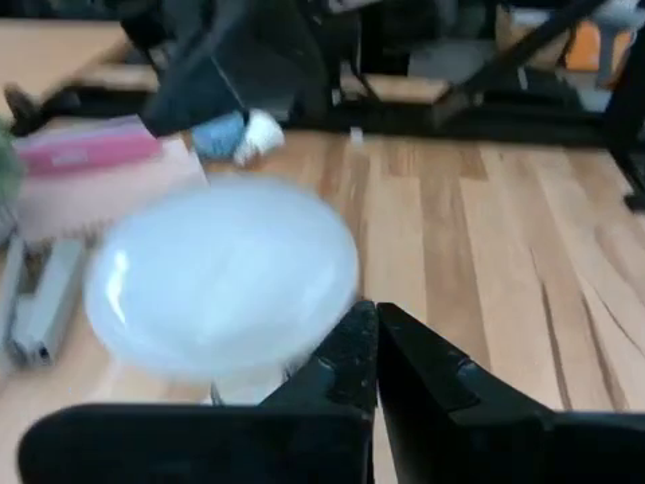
From the camera, how far is point column 481, row 113 in mm? No need to be exact. Tell me briefly.
=> Somewhere near 557 millimetres.
Looking at this photo, what's the depth of point column 97, row 167 in mm? No need to be exact. Tell me briefly.
=> About 479 millimetres from the camera.
Please estimate how far point column 200, row 118 lies from point column 97, row 167. [mm] No need to be exact. Tell me briefly.
=> Looks like 363 millimetres.
Is point column 73, row 331 nearer to the camera than point column 200, row 118, or the other way round? Answer in a sentence.
=> Point column 200, row 118 sits closer.
Compute the norm of the vector from point column 332, row 186 to point column 539, row 288. [mm] No need to be exact. Tell me briefly.
=> Roughly 225 millimetres.
Is point column 332, row 186 set back farther from the camera than point column 539, row 288? Yes or no?
=> yes
In this picture, how far from the camera is point column 622, row 328 in mm? No need to be exact. Answer in a sentence.
=> The depth is 332 millimetres.
